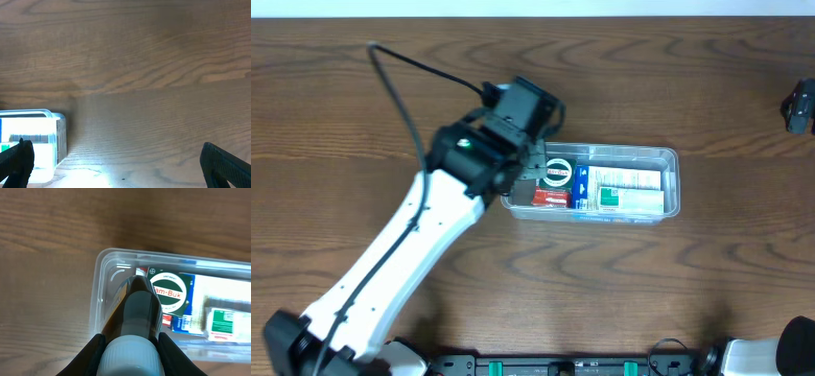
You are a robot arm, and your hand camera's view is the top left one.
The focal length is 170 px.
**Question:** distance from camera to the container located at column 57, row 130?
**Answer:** 35.4 centimetres

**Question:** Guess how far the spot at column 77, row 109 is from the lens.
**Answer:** 40.2 centimetres

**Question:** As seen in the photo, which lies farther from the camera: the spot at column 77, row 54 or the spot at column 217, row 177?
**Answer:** the spot at column 77, row 54

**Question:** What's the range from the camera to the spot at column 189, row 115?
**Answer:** 38.7 centimetres

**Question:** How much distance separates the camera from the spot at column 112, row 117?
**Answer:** 39.6 centimetres

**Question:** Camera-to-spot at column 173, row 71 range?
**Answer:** 39.7 centimetres

